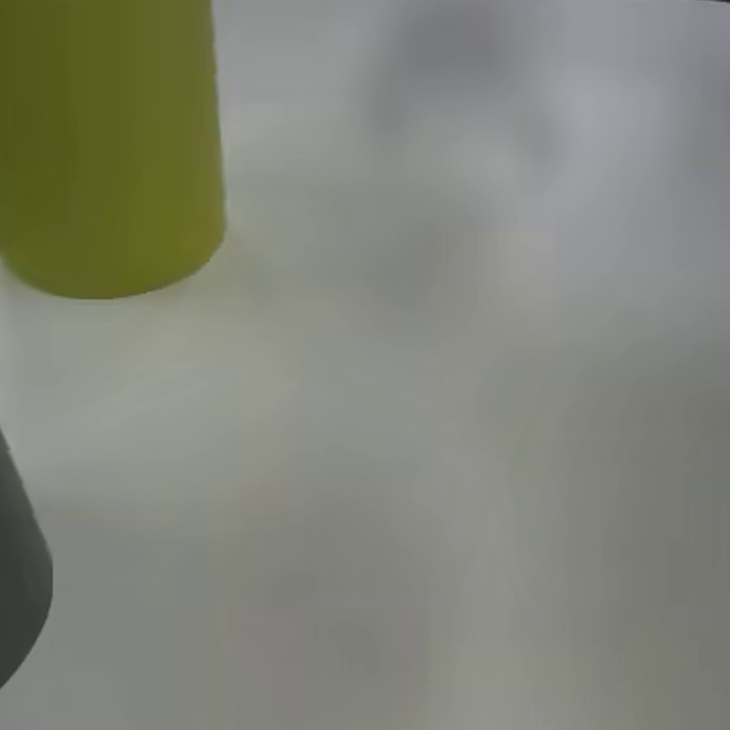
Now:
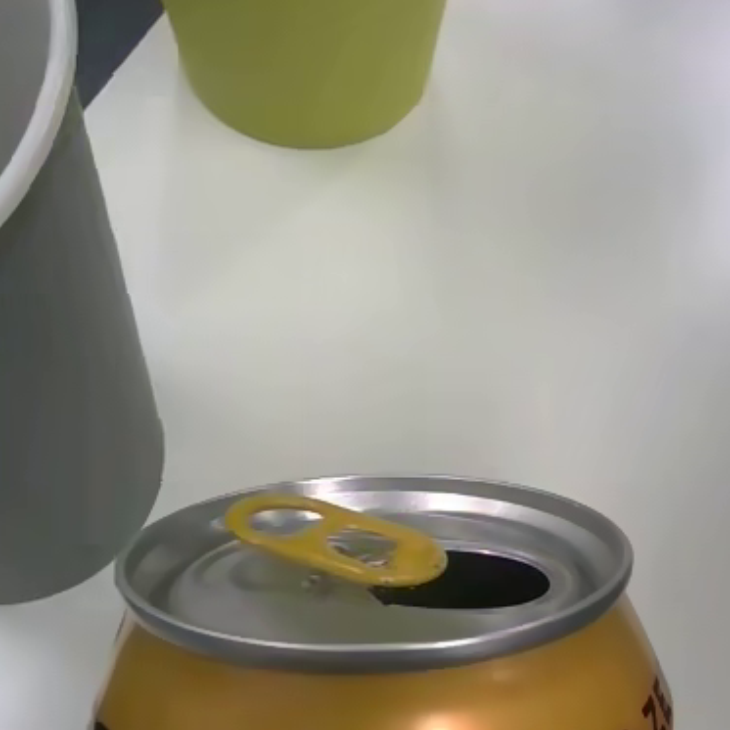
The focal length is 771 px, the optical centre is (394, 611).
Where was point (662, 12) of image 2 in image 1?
[404, 152]
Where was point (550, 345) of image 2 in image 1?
[398, 384]
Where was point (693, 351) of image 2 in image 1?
[525, 359]
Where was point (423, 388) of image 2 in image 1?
[293, 444]
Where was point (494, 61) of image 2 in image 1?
[278, 207]
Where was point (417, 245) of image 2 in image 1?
[253, 341]
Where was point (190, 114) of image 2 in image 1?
[19, 297]
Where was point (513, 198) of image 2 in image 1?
[327, 291]
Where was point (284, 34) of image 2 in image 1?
[85, 190]
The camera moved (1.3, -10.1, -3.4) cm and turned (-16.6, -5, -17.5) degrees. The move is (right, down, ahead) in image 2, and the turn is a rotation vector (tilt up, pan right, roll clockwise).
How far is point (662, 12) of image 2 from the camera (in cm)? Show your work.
Match in image 1: (404, 152)
Lens distortion: small
With the camera's turn undone = (404, 152) rotated by (16.6, 5, 17.5) degrees = (700, -187)
Disparity in y = -187 - 12 = -199 px
Pixels from centre = -187 - 611 = -798 px
Depth = (focal length * move down - pixels from centre * move ahead) / disparity = (771 * (-10.1) - (-798) * (-3.4)) / (-199) = (-7787.1 - 2713.2) / (-199) = -10500.3 / (-199) = 52.8 cm
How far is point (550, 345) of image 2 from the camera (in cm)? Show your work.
Match in image 1: (398, 384)
Lens distortion: small
With the camera's turn undone = (398, 384) rotated by (16.6, 5, 17.5) degrees = (586, 136)
Disparity in y = 136 - 345 = -209 px
Pixels from centre = 136 - 611 = -475 px
Depth = (focal length * move down - pixels from centre * move ahead) / disparity = (771 * (-10.1) - (-475) * (-3.4)) / (-209) = (-7787.1 - 1615) / (-209) = -9402.1 / (-209) = 45.0 cm
